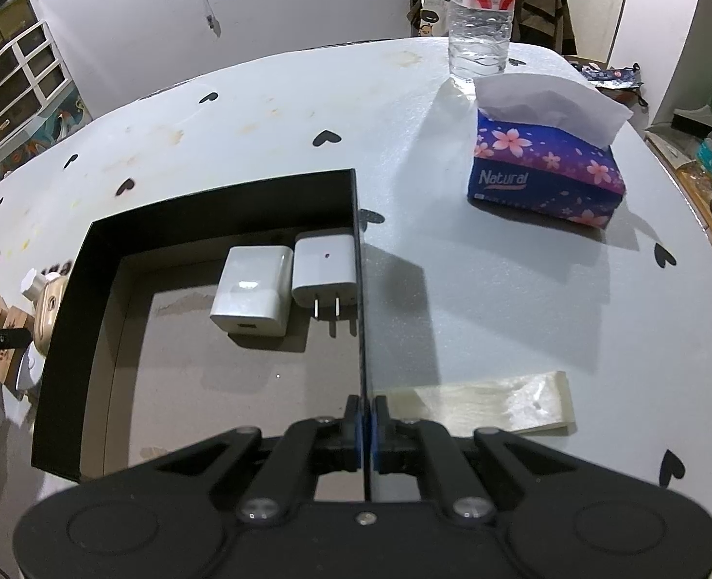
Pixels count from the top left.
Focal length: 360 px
Question: Give the 3D distance separating the black box near <216, 206> and pixel <272, 317>.
Answer: 83 mm

Question: Is the separation between the black box near <216, 206> and the camera under 100 mm? Reply YES or NO.
Answer: NO

Question: Distance of the tissue pack near <547, 172> from the lens?
Answer: 215 mm

